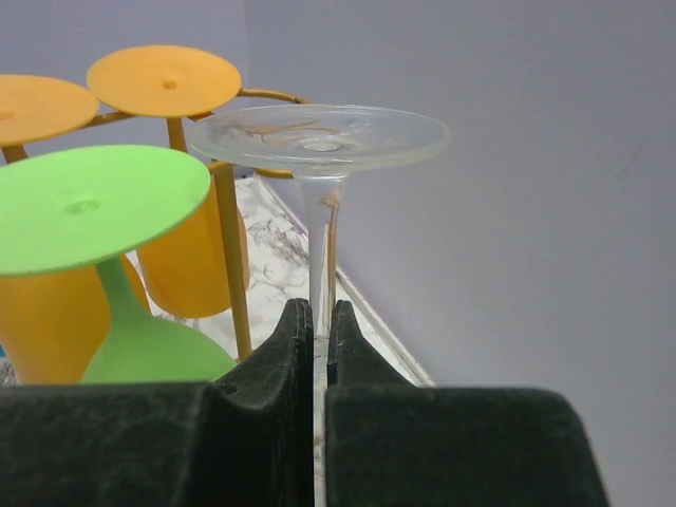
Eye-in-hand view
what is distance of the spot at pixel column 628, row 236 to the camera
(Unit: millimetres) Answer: 256
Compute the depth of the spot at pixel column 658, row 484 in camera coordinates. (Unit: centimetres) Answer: 29
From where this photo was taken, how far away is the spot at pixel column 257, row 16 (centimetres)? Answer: 64
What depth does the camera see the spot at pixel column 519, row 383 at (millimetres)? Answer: 373
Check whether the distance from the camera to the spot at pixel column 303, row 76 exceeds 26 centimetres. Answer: yep
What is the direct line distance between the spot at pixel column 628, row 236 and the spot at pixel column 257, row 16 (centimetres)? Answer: 62
